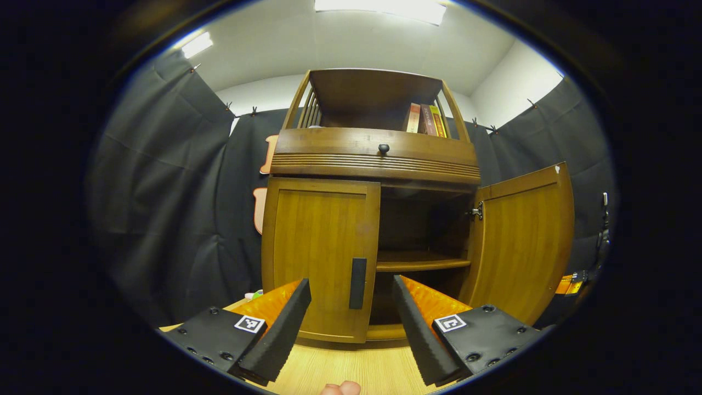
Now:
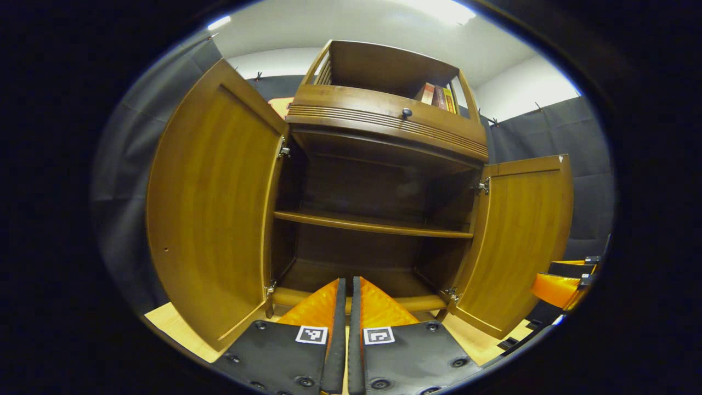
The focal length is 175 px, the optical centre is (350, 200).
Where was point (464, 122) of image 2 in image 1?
[451, 144]
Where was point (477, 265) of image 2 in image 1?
[476, 292]
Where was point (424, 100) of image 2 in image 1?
[410, 124]
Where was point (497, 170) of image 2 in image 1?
[489, 193]
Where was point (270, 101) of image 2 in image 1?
[267, 138]
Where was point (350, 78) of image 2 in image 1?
[338, 108]
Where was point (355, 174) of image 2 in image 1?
hidden
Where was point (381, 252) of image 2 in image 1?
[387, 280]
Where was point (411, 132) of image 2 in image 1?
[392, 169]
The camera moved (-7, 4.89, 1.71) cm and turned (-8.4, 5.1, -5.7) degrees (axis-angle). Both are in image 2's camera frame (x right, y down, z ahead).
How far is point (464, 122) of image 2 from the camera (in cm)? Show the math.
Same point in image 1: (451, 144)
Lens distortion: too large to triangulate
Depth by eye ≈ 37.1 cm
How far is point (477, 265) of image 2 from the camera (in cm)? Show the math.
Same point in image 1: (476, 292)
Lens distortion: too large to triangulate
Depth by eye ≈ 33.1 cm
